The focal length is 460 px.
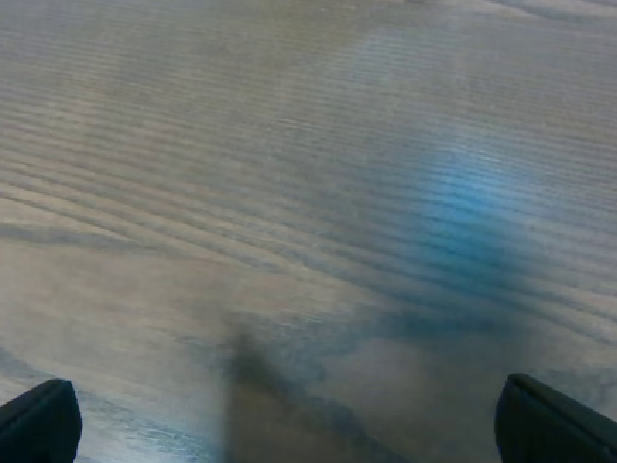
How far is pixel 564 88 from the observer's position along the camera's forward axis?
0.237m

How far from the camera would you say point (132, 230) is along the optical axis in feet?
0.662

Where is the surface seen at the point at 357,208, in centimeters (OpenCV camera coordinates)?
(2.1, -1.0, 20.6)

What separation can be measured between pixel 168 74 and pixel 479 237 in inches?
7.01

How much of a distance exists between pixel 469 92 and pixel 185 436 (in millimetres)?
205

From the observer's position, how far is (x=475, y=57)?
24.8 cm

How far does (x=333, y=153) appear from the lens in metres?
0.220

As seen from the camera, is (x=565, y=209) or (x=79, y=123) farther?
(x=79, y=123)

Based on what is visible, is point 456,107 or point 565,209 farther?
point 456,107

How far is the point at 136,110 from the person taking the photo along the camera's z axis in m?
0.233

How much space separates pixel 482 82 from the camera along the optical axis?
239 mm

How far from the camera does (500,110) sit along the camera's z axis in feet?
0.758

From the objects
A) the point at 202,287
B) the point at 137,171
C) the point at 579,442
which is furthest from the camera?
the point at 137,171

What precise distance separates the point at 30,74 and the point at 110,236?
122 millimetres

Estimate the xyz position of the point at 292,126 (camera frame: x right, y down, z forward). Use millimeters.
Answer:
(-8, -52, 228)

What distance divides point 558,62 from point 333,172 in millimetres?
135

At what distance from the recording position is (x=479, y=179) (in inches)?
8.37

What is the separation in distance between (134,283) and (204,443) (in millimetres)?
72

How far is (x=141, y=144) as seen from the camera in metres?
0.223

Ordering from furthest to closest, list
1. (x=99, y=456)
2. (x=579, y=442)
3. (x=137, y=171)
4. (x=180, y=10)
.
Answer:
(x=180, y=10) > (x=137, y=171) > (x=99, y=456) > (x=579, y=442)

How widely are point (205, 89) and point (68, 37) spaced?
0.096m

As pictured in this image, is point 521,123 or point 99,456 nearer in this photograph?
point 99,456

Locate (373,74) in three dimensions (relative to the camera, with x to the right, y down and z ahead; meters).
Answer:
(0.033, -0.082, 0.243)
